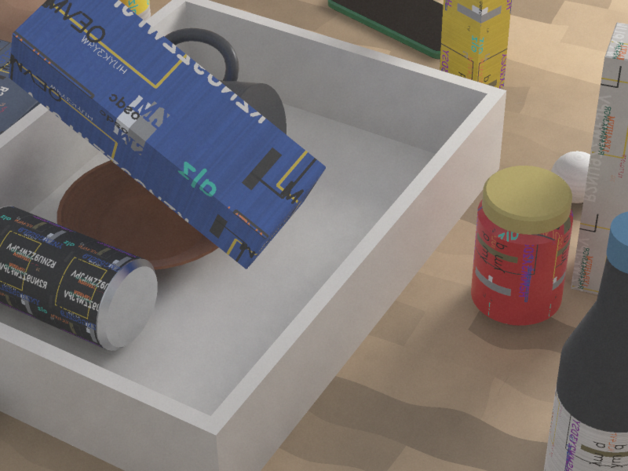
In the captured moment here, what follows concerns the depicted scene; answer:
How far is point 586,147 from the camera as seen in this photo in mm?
1120

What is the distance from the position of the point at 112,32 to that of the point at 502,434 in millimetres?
363

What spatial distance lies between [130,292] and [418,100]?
301mm

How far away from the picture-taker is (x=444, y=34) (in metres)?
1.161

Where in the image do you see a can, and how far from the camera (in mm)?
(74, 280), 911 mm

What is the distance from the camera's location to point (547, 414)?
89.9cm

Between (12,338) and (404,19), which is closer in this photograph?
(12,338)

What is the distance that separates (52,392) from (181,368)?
0.104 m

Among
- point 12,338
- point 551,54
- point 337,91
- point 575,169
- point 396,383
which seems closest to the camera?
point 12,338

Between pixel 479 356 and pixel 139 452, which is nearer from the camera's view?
pixel 139 452

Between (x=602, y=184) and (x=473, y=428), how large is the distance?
7.31 inches

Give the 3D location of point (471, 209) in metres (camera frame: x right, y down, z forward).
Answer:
(0.121, -0.020, 1.061)

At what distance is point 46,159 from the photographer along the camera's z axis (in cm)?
105.8

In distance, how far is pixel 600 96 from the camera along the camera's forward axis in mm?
882

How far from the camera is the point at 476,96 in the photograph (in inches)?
41.54

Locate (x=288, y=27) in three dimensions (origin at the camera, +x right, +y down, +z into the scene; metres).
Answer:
(-0.021, -0.169, 1.124)

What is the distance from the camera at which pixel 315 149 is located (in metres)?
1.117

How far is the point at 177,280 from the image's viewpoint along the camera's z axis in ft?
3.276
